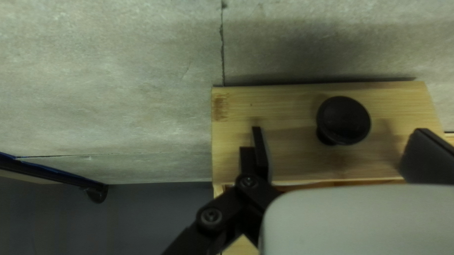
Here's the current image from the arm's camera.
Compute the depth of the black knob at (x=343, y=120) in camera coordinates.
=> About 158 mm
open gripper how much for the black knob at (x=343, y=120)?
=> About 33 mm
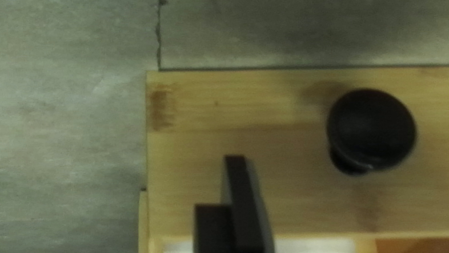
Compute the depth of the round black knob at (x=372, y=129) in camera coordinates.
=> About 206 mm
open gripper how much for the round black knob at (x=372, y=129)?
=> About 30 mm
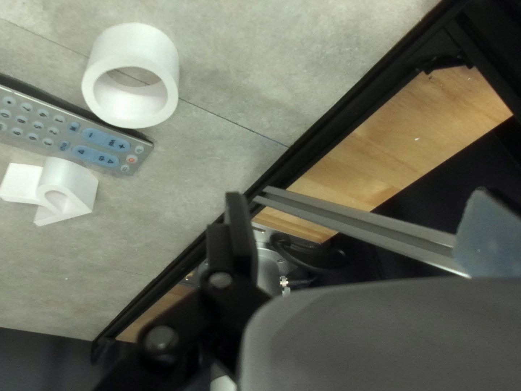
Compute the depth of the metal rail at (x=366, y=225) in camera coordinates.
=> About 280 mm
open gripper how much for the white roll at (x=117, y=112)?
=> About 62 mm
